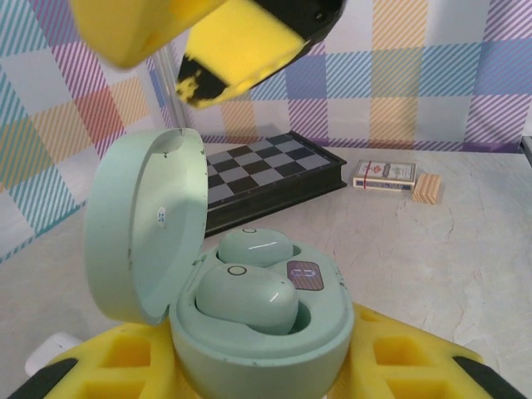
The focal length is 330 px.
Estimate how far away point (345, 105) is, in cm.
67.9
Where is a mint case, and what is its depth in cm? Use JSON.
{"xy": [258, 333], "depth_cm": 5.7}
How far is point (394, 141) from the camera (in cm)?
67.7
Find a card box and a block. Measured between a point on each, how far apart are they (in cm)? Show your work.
Card box: pixel (384, 174), depth: about 50.1 cm
Block: pixel (426, 188), depth: about 46.1 cm
Offset across the image: about 5.0 cm
Depth offset = 50.1 - 46.1 = 4.0 cm
Distance = sqrt(offset across the image^2 + depth offset^2) = sqrt(5.0^2 + 4.0^2) = 6.4 cm
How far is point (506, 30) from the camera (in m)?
0.52
